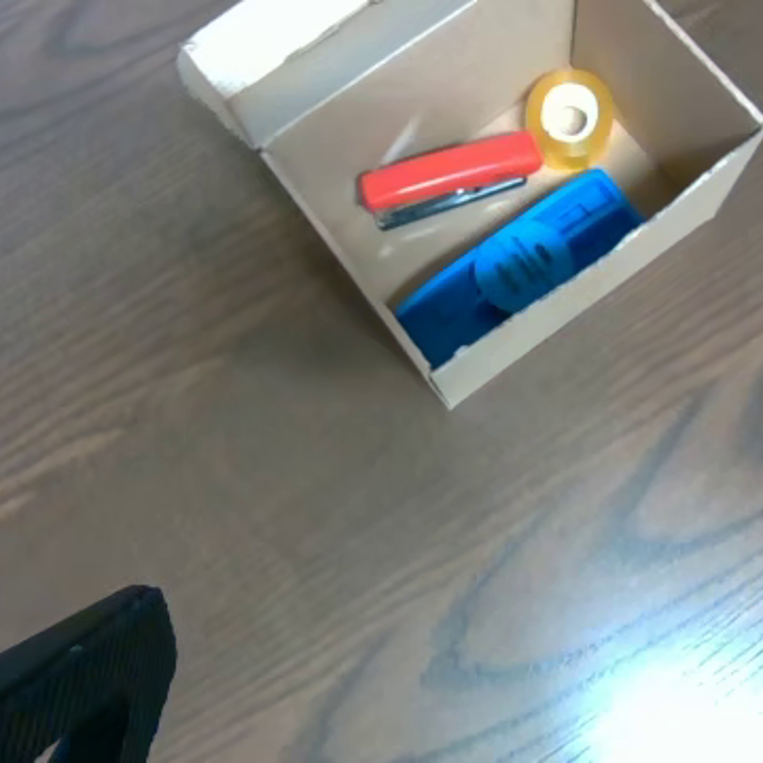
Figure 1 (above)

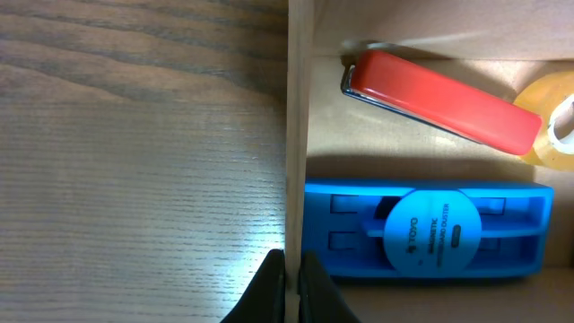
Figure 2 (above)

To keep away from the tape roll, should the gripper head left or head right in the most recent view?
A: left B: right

A

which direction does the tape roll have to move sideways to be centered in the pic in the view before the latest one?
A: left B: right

A

